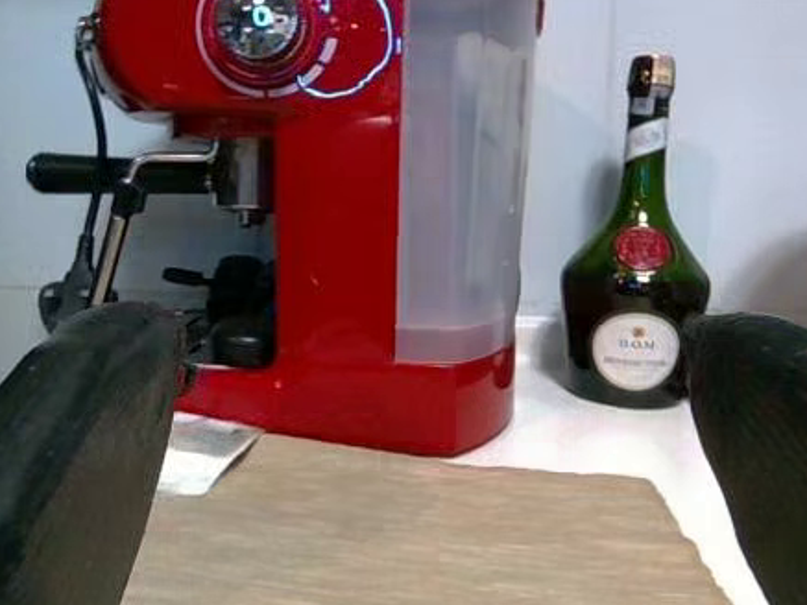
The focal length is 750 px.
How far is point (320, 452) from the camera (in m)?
0.386
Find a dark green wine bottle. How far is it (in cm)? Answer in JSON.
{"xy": [636, 279], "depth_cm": 48.4}
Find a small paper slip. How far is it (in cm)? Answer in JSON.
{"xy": [205, 445], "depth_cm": 36.7}
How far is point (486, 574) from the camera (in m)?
0.277
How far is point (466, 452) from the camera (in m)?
0.407
